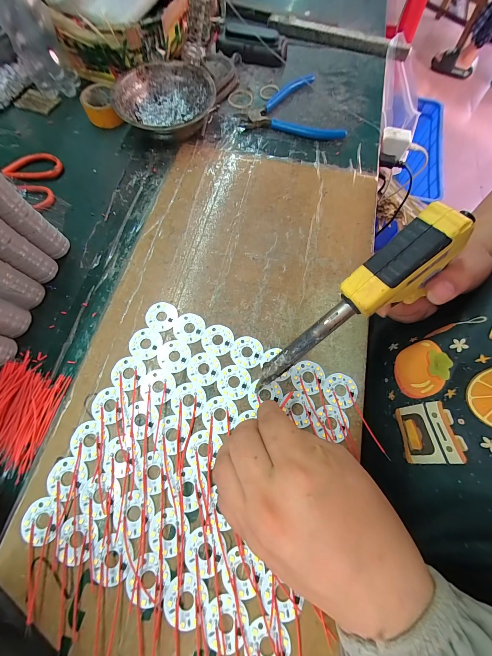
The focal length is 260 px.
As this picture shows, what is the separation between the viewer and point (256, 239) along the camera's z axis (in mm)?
294

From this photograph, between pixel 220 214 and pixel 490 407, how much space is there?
29.6cm

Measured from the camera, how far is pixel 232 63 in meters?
0.393

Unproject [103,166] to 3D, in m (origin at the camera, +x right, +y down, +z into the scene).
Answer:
(-0.185, -0.209, 0.333)

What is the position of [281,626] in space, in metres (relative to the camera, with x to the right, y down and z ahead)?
(0.024, 0.207, 0.179)

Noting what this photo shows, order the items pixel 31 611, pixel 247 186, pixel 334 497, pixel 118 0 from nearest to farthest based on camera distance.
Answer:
pixel 334 497
pixel 31 611
pixel 247 186
pixel 118 0

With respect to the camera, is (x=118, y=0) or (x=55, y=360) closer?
(x=55, y=360)

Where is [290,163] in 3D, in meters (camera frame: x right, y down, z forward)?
(0.058, -0.216, 0.336)

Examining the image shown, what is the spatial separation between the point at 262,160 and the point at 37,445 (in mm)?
393

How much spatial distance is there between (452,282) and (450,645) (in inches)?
7.94

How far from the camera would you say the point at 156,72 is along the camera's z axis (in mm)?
345

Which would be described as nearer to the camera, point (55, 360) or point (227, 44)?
point (55, 360)

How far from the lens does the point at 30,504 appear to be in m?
0.202

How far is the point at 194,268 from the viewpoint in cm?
27.7

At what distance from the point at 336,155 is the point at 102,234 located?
315 millimetres

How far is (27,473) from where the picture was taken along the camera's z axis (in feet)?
0.692

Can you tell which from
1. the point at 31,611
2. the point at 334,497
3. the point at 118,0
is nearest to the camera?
the point at 334,497

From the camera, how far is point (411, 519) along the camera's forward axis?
20.3 cm

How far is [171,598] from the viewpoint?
0.600 ft

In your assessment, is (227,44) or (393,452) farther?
(227,44)

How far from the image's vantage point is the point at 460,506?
18.0 centimetres

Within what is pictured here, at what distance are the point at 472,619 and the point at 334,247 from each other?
0.285m

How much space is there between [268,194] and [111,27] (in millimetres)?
288
